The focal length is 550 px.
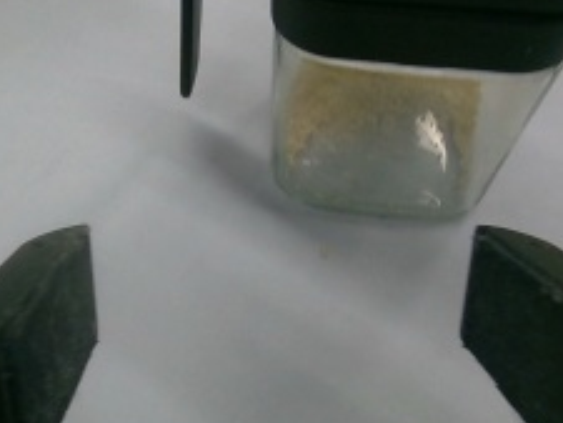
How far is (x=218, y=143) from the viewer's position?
201 mm

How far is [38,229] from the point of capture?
0.179 metres

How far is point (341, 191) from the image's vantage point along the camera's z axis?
17.7cm

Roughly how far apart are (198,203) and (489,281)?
4.41 inches

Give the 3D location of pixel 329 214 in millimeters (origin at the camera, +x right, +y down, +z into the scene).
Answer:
(16, 1, 185)

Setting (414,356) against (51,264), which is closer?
(51,264)

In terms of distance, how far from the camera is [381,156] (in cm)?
16.2

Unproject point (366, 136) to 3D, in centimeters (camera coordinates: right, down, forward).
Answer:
(2.3, -2.1, 15.6)

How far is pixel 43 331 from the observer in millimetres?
72

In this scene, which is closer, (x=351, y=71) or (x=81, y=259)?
(x=81, y=259)

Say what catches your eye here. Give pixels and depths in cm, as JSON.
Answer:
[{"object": "jar", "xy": [406, 71], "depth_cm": 13.8}]

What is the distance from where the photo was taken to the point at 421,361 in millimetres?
157

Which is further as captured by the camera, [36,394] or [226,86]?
[226,86]

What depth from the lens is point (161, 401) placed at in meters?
0.149

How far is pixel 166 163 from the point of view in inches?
7.68

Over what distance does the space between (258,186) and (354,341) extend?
0.063 metres

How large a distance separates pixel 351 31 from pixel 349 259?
75 millimetres

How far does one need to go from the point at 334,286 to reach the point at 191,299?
1.75 inches
